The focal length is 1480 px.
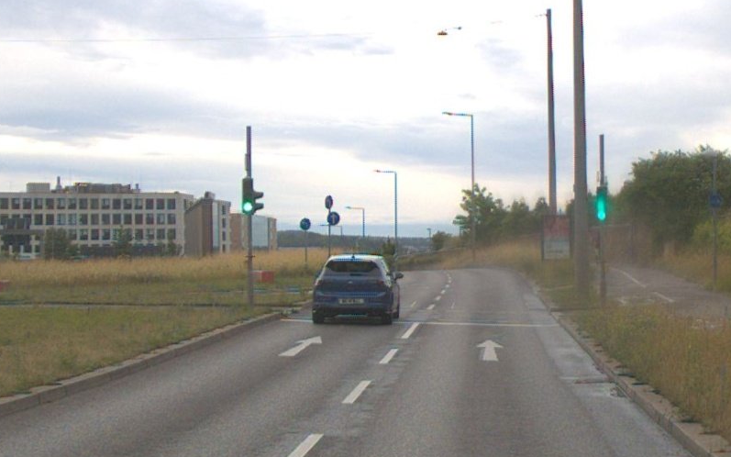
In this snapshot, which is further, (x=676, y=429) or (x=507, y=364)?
(x=507, y=364)

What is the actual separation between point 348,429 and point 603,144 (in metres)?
24.2

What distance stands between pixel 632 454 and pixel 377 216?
2233 inches

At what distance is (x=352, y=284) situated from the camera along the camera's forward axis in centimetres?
3135

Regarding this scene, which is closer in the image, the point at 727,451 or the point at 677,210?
the point at 727,451

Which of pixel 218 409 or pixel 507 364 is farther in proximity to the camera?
pixel 507 364

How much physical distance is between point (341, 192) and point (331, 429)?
5532cm

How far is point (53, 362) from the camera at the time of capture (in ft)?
61.6

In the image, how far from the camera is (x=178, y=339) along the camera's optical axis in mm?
23899

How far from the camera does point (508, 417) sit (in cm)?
1447

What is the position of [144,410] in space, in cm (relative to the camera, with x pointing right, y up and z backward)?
(-218, -172, -1481)

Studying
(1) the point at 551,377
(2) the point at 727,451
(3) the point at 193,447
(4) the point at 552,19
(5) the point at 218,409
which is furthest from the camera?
(4) the point at 552,19

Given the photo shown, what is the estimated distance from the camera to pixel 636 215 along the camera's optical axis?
231ft

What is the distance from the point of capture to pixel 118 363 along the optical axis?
19.7 metres

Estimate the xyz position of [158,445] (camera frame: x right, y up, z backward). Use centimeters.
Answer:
(-168, -169, -1220)

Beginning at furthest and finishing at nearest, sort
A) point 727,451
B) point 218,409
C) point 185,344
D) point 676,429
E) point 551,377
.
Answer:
1. point 185,344
2. point 551,377
3. point 218,409
4. point 676,429
5. point 727,451

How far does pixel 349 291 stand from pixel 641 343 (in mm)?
11673

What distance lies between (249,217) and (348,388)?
19839mm

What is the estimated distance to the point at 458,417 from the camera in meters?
14.4

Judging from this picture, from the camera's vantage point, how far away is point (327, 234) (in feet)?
224

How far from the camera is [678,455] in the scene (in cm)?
1188

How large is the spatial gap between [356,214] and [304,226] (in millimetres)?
9244

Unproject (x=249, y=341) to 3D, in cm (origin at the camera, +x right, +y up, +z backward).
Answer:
(-198, -186, -2568)
